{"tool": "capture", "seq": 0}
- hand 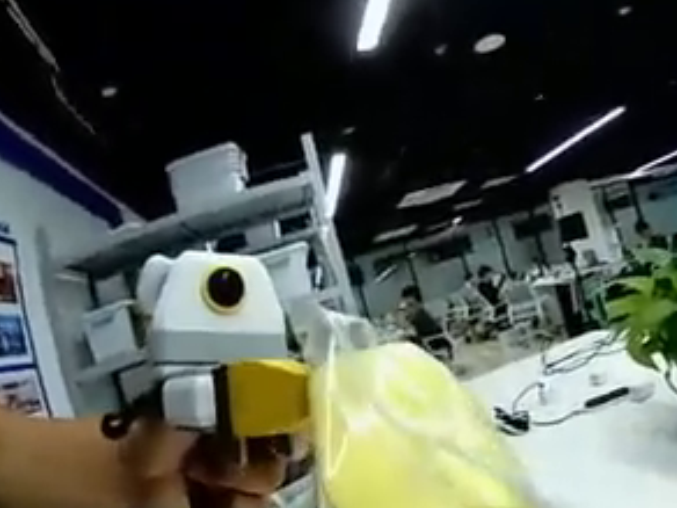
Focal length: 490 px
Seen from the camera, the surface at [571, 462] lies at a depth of 0.70 meters.
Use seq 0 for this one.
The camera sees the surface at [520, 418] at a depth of 1.00 meters.
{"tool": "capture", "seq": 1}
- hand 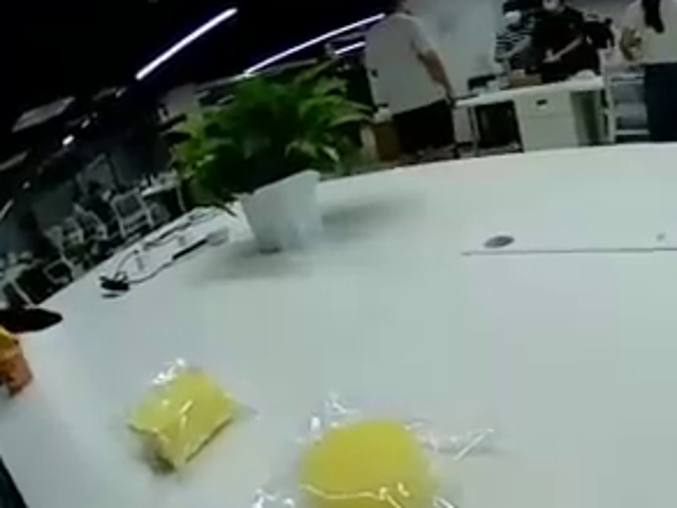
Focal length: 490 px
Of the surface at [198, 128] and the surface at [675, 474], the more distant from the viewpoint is the surface at [198, 128].
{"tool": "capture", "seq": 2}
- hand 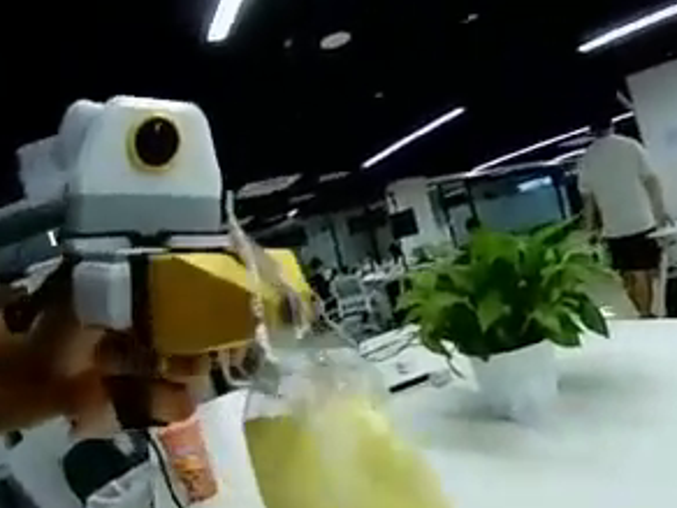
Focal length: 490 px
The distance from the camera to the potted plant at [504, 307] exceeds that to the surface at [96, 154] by 0.52 meters.
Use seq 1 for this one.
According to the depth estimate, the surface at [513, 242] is 0.60 meters from the camera.
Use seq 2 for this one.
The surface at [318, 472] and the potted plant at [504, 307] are 0.67 meters apart.
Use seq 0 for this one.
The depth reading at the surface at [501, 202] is 6.19 meters.
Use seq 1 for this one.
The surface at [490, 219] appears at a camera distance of 0.71 meters.
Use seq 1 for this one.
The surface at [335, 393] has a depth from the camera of 0.42 meters.
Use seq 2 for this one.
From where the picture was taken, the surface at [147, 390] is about 0.23 meters away.
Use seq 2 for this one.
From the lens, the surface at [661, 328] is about 0.94 meters away.
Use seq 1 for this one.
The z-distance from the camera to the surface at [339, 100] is 0.88 meters.
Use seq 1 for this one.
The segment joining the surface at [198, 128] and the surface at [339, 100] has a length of 0.27 meters.
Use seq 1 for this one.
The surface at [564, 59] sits 3.23 meters from the camera.
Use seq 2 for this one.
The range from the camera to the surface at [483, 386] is 0.78 meters.
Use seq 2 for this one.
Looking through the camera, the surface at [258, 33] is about 3.22 meters away.
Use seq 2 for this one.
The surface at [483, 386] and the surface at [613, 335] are 0.47 meters apart.
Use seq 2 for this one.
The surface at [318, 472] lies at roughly 0.10 meters from the camera.
